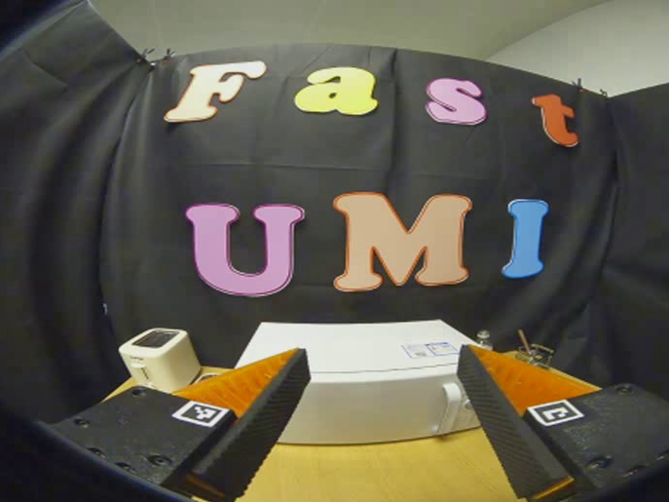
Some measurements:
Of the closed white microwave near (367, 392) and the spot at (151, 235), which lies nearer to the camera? the closed white microwave near (367, 392)
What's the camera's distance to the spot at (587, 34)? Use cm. about 90.6 centimetres
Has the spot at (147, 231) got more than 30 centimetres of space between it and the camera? yes
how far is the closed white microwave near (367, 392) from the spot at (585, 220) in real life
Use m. about 0.854 metres
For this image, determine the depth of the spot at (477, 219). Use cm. about 75.8 centimetres
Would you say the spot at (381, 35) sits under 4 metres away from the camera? yes
